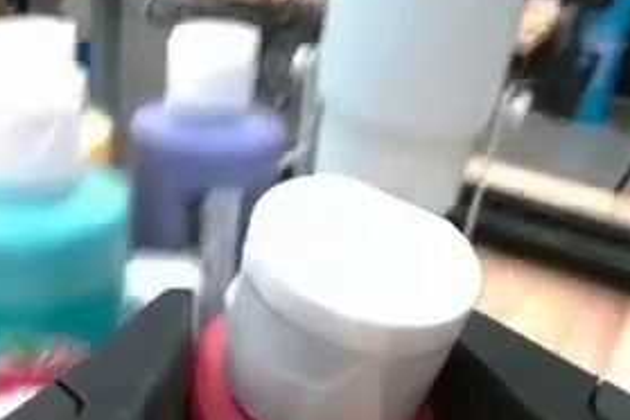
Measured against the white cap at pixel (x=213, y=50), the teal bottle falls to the left in the image.
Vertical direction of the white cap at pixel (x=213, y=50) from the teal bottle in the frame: up
